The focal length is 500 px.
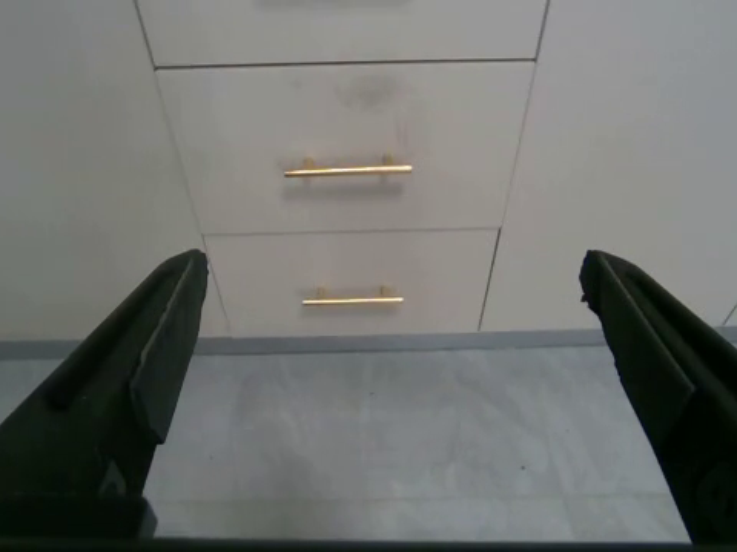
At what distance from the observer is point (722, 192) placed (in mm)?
612

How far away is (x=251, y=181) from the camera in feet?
1.855

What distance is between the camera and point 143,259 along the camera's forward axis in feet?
2.109

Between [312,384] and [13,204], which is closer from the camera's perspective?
[13,204]

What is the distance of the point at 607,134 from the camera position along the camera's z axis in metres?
0.548

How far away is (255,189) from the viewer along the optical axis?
1.882 ft

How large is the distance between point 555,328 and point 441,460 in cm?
26.2

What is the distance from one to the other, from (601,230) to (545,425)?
30.2 centimetres

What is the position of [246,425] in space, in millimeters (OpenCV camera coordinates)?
(-182, 223, 748)

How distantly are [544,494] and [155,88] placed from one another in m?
0.683

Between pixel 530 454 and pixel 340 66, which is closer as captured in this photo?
pixel 340 66

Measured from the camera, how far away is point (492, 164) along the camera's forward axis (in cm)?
56.6

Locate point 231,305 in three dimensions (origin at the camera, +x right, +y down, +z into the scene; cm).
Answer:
(-19.2, 4.2, 70.1)

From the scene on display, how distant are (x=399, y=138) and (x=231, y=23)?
0.197 m

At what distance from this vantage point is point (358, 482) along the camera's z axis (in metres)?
0.691

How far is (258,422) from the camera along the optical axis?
2.460 feet

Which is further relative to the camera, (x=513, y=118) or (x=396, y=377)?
(x=396, y=377)

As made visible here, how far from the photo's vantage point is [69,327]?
720 mm

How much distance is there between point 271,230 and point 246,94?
0.561ft

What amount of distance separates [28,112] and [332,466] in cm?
56.1

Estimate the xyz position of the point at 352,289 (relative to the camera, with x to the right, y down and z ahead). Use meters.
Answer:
(-0.022, 0.018, 0.688)
